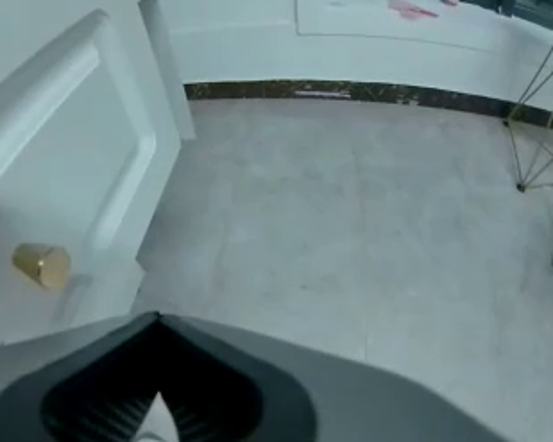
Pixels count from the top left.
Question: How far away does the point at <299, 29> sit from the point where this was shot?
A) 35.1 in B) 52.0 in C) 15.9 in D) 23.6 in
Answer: A

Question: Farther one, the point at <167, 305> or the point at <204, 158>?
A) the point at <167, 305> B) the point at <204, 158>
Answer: B

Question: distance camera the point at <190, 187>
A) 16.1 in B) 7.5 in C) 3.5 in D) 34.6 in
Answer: D

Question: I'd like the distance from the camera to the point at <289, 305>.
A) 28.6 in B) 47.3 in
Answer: A

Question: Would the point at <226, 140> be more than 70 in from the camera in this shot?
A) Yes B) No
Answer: B

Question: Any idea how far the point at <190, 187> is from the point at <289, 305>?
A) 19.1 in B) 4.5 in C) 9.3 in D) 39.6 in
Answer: A

